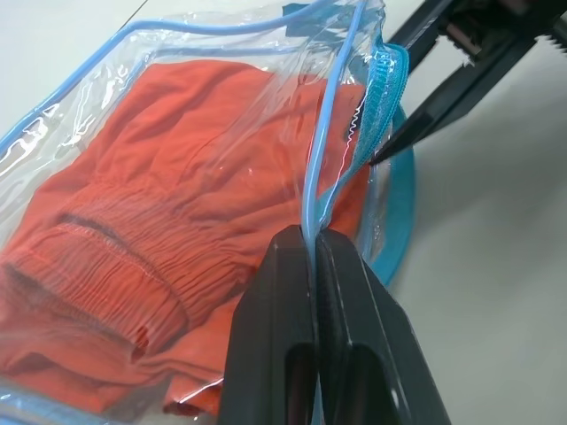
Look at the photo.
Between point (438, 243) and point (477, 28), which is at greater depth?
Farther: point (438, 243)

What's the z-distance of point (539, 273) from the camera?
It's roughly 15.5 centimetres from the lens.

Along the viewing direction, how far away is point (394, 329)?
Somewhere near 6.0 centimetres.

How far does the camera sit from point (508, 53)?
It's about 14.0 centimetres away.

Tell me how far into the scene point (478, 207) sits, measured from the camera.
I'd estimate 17.6 centimetres.

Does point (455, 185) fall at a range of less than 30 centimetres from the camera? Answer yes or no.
yes

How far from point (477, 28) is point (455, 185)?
They're about 7.5 centimetres apart.

